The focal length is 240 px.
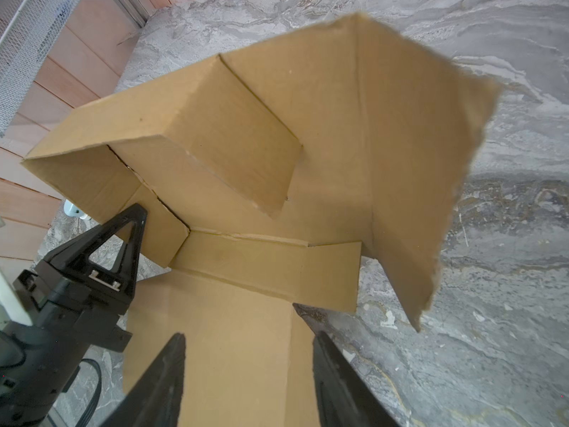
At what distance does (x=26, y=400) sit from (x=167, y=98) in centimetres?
19.8

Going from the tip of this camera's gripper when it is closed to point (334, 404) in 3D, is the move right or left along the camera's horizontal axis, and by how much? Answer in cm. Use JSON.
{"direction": "right", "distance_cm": 2.8}

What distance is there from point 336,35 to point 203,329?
0.771 ft

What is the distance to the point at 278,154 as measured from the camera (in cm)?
10.8

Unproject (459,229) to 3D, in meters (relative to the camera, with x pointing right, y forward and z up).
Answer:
(0.146, 0.227, -0.012)

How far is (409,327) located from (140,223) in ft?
0.813

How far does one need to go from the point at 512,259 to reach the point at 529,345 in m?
0.055

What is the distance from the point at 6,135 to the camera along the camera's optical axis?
0.381 meters

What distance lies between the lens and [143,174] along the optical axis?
192mm

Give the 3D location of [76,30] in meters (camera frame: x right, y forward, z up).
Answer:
(-0.445, 0.447, 0.367)

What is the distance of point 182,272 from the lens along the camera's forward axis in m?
0.248

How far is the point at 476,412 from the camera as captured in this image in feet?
0.629

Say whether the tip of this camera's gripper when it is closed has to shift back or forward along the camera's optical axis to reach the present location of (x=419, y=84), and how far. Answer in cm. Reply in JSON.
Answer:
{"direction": "back", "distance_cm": 3.3}

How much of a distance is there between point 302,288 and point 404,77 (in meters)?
0.156

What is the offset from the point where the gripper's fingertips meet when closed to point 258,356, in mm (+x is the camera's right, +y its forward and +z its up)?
(-10, 108, -64)

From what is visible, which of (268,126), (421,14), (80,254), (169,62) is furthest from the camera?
(169,62)

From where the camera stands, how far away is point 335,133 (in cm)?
10.9

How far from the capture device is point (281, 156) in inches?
4.28

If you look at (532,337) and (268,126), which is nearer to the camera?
(268,126)

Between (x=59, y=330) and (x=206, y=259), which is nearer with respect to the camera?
(x=59, y=330)

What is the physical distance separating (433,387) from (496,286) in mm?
87

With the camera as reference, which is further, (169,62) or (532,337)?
(169,62)

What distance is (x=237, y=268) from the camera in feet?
0.741

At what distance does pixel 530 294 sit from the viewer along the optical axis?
0.666ft

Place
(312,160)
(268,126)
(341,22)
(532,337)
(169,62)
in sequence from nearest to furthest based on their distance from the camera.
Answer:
(341,22) → (268,126) → (312,160) → (532,337) → (169,62)

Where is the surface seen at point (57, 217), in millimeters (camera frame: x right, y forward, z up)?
(-450, 413, -7)

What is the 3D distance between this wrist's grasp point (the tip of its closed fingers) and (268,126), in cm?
8.7
